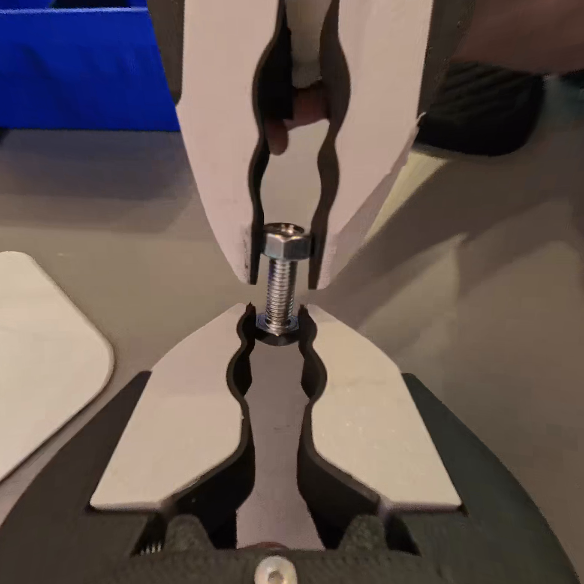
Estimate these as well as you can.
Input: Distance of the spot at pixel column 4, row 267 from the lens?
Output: I'd estimate 28.3 centimeters.
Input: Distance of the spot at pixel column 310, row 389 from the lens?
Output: I'd estimate 10.3 centimeters.
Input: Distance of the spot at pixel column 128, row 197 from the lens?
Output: I'd estimate 32.2 centimeters.
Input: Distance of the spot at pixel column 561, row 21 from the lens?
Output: I'd estimate 24.7 centimeters.
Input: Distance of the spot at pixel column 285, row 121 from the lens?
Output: I'd estimate 16.5 centimeters.
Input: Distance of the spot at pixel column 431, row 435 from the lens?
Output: I'd estimate 7.3 centimeters.
